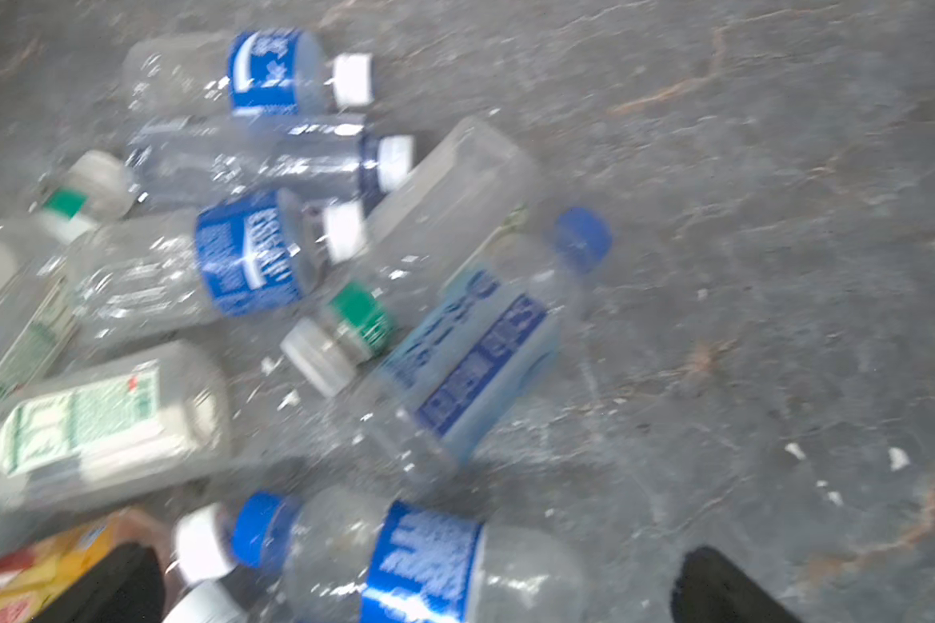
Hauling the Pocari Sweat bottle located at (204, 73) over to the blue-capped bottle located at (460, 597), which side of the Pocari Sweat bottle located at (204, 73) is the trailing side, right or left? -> left
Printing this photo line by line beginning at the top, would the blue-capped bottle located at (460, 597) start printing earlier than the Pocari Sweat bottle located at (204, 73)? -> no
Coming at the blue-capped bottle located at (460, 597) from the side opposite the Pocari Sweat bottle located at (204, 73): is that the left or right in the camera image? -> right
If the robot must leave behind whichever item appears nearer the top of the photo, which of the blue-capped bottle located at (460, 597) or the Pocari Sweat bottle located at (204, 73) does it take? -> the blue-capped bottle
